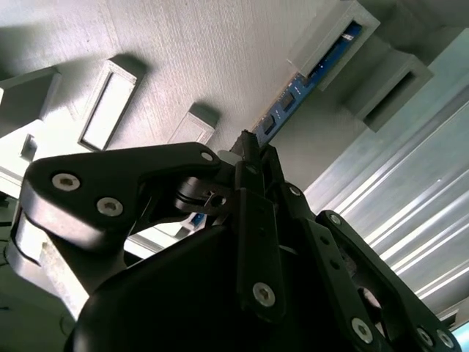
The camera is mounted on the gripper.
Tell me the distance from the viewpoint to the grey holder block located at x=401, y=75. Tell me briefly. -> The grey holder block located at x=401, y=75 has a depth from the camera of 129 millimeters.
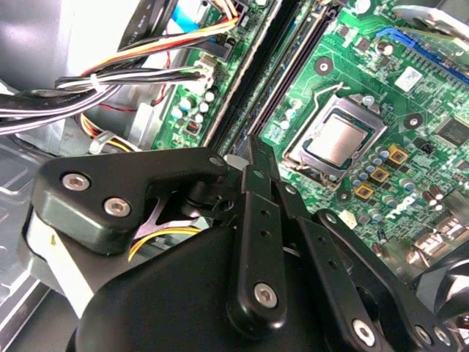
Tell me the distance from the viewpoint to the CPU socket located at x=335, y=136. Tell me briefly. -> The CPU socket located at x=335, y=136 has a depth from the camera of 205 millimeters.
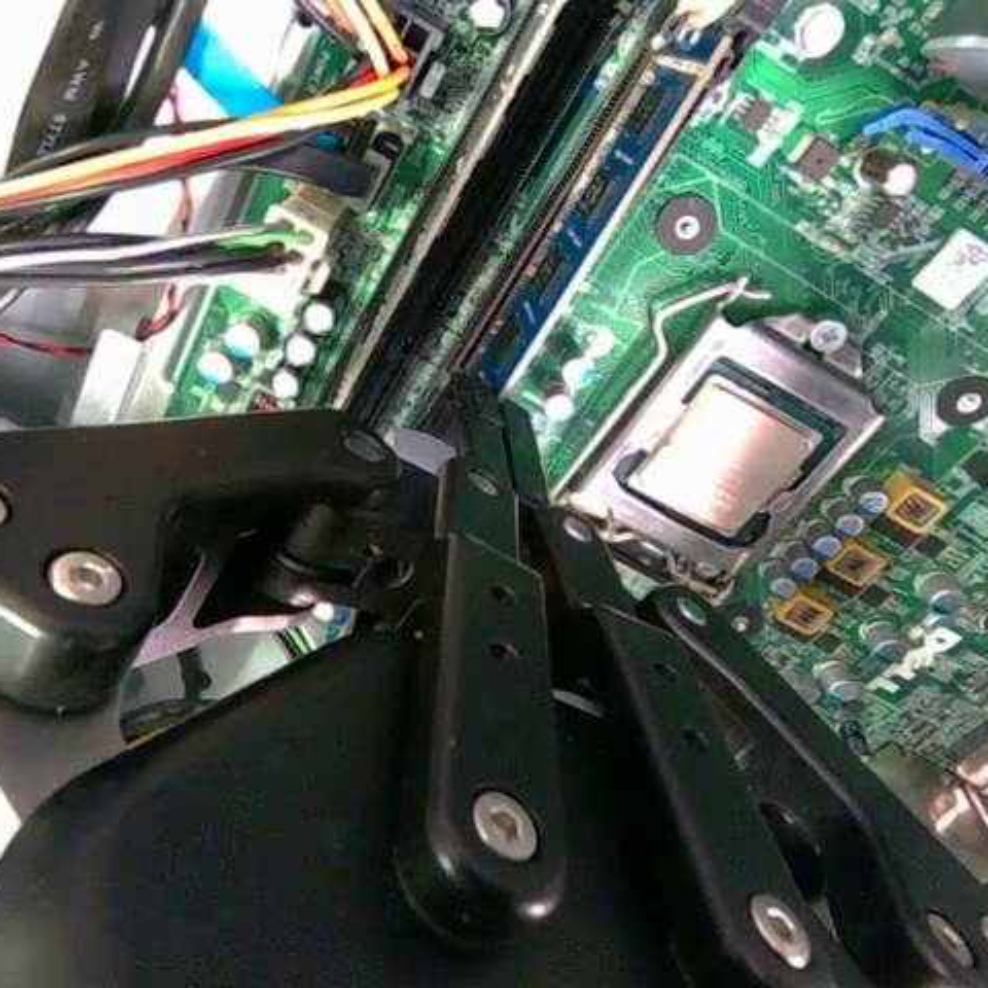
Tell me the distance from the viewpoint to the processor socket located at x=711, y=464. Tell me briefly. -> The processor socket located at x=711, y=464 has a depth from the camera of 185 millimeters.
